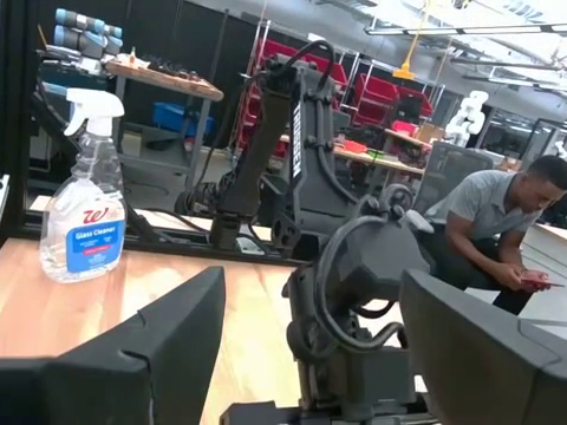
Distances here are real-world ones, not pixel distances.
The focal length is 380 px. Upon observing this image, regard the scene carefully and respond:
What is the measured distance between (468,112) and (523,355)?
3.816 metres

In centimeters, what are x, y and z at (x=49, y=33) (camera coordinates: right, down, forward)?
(-134.0, -102.2, 214.3)

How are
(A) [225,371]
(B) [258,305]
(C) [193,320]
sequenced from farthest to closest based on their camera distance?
(B) [258,305] → (A) [225,371] → (C) [193,320]

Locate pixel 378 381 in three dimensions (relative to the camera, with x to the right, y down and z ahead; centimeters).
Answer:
(6.5, 11.5, 25.9)

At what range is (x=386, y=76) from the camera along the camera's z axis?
15.656 feet

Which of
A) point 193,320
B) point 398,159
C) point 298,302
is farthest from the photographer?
point 398,159

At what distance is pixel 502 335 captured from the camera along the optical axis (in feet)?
0.220

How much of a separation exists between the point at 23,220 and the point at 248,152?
376 mm

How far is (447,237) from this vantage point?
6.593 ft

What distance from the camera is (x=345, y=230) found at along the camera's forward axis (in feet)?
0.900

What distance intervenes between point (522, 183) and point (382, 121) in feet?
9.773

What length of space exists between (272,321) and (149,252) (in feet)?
0.844

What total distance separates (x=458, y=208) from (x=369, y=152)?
1.540m

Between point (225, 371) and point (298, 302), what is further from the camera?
point (225, 371)

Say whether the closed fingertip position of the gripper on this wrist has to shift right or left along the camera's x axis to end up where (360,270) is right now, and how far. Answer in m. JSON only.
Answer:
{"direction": "right", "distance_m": 0.042}

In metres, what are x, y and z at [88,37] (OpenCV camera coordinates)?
(-1.139, -1.021, 2.192)

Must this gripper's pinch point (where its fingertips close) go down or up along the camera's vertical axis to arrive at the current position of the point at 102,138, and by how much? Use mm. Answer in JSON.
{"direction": "up", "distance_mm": 118}

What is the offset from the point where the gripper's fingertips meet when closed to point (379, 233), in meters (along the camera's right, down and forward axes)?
(0.060, -0.004, 0.167)

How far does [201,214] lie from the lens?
880 mm

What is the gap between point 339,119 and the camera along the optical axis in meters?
3.787

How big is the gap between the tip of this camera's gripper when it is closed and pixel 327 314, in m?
0.171

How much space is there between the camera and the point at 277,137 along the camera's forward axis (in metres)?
0.594

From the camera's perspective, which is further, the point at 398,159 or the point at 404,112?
the point at 404,112

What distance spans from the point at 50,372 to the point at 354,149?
341.1cm

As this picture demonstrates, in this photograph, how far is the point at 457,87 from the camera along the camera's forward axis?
16.748 ft

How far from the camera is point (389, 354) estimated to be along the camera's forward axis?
0.265 metres
